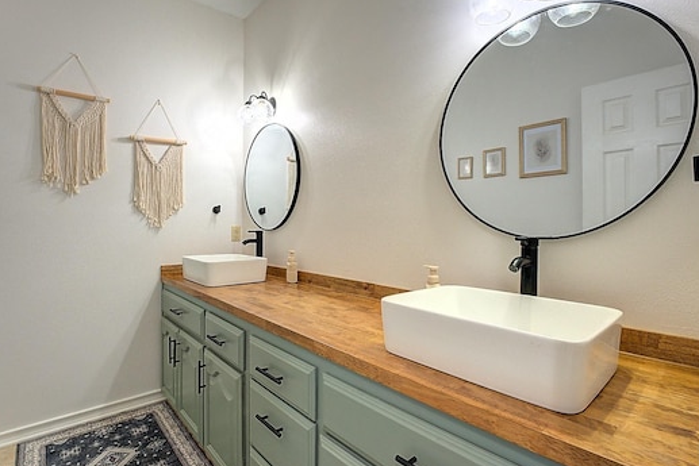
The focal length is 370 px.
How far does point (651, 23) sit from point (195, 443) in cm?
251

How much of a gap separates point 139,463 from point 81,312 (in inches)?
35.9

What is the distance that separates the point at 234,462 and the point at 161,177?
66.9 inches

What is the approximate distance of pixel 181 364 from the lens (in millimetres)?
2061

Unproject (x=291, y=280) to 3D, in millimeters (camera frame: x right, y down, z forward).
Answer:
(-330, 266, 2108)

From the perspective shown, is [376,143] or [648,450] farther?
[376,143]

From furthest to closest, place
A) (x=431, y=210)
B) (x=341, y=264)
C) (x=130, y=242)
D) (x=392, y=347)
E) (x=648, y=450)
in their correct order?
(x=130, y=242)
(x=341, y=264)
(x=431, y=210)
(x=392, y=347)
(x=648, y=450)

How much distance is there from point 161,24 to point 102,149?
0.92 m

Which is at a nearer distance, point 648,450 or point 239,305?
point 648,450

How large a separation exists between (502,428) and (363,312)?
815mm

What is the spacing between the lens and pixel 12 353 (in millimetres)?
1958

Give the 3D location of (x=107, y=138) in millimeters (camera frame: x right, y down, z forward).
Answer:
(-1437, -563, 2170)

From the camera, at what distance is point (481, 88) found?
1.30 metres

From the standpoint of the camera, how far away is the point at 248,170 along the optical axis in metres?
2.63

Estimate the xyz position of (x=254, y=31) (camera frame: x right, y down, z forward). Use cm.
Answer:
(-67, -143, 259)

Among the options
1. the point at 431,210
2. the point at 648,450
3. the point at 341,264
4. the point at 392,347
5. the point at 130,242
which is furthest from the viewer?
the point at 130,242

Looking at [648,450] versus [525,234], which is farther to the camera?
[525,234]

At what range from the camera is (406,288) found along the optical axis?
159 centimetres

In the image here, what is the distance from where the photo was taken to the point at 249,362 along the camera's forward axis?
4.68 ft

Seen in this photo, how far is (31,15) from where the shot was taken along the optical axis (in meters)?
1.94

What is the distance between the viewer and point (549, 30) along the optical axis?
1.14 metres

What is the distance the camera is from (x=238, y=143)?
8.92ft

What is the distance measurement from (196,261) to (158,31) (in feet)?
5.04
